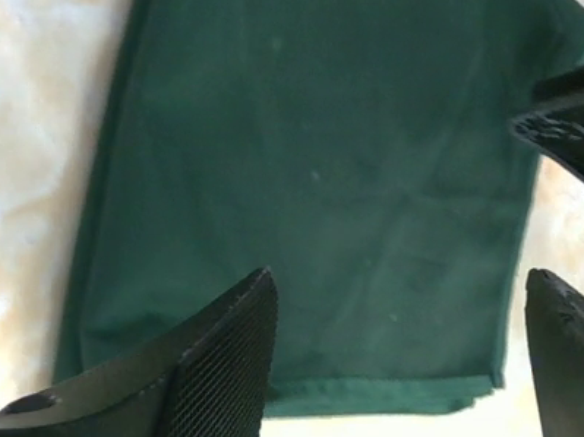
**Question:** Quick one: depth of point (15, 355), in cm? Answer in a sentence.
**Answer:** Point (15, 355) appears at a camera distance of 21.9 centimetres.

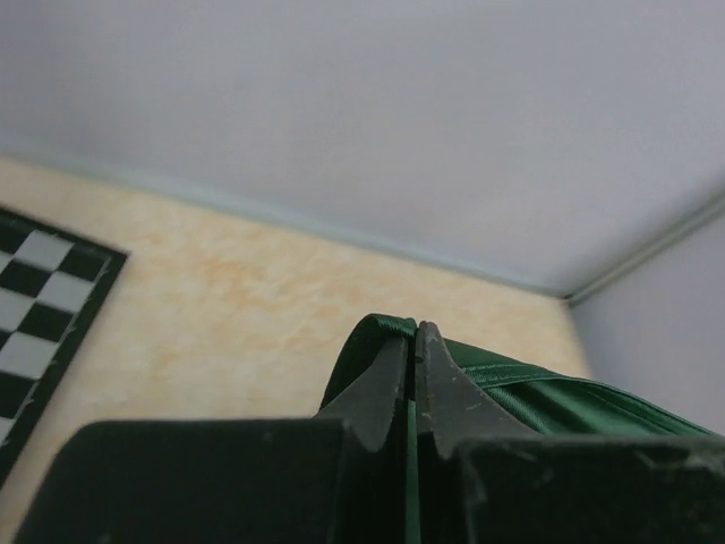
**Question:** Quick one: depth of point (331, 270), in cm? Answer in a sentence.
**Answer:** Point (331, 270) appears at a camera distance of 71.5 centimetres.

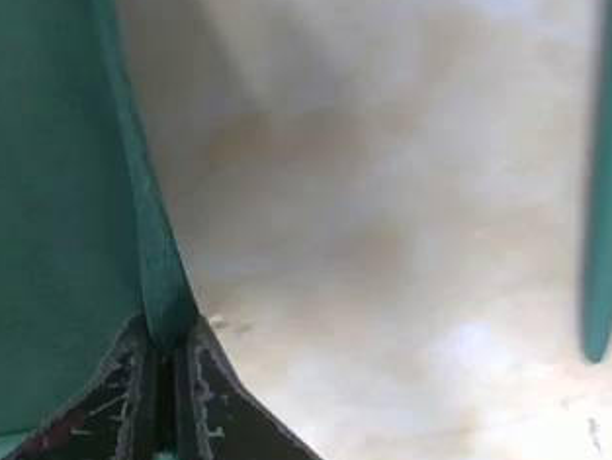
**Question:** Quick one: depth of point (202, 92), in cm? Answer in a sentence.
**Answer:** Point (202, 92) appears at a camera distance of 14.4 centimetres.

